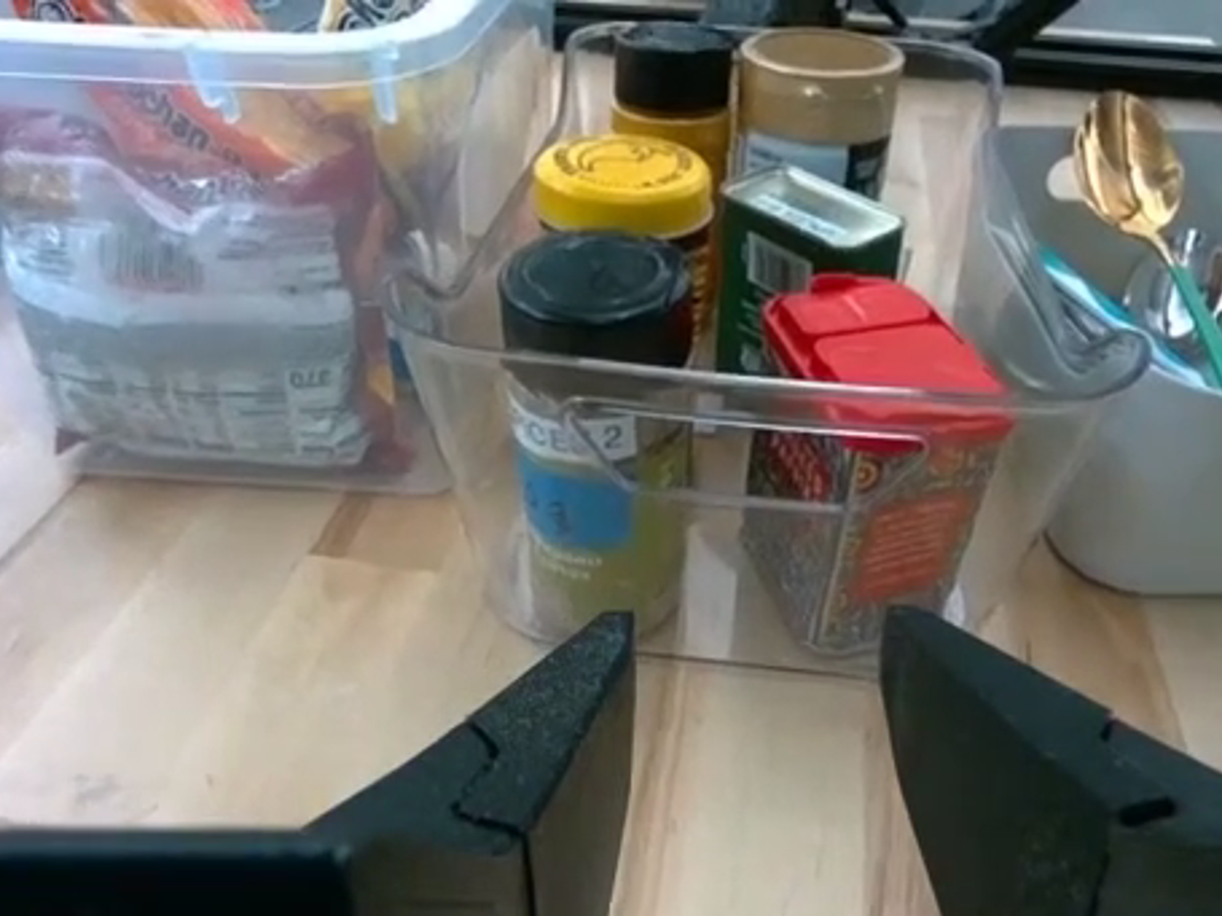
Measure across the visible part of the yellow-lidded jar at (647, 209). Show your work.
Physical size ≈ 5.2 cm
Opposite edges: (557, 144), (707, 252)
Size in the image = √((707 - 557)² + (252 - 144)²) = 185 px
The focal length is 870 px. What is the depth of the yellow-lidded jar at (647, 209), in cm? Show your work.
Distance = focal length · physical size / size in the image = 870 · 5.2 / 185 = 24.5 cm
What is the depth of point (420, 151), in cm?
21.9
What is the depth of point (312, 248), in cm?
23.2
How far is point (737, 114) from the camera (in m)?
0.326
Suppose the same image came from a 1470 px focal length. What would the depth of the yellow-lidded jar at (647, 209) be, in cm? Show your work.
Distance = focal length · physical size / size in the image = 1470 · 5.2 / 185 = 41.3 cm
